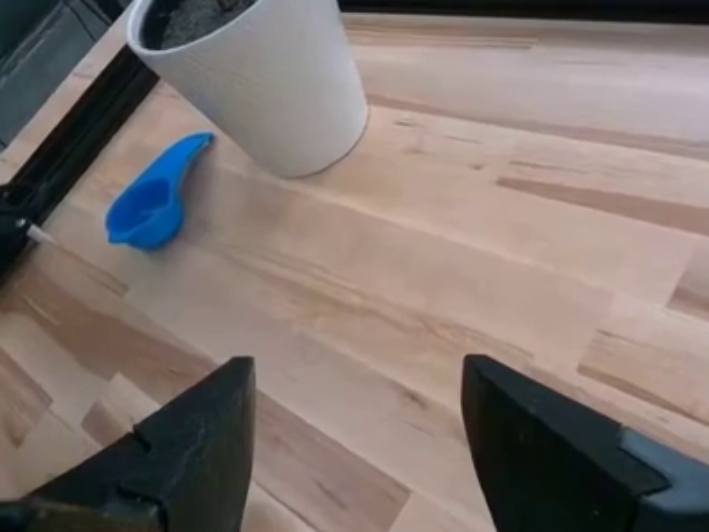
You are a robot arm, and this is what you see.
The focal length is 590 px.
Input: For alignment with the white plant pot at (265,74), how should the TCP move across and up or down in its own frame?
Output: 3.6 cm left, then 4.9 cm up
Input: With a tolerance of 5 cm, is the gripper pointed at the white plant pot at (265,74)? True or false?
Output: false
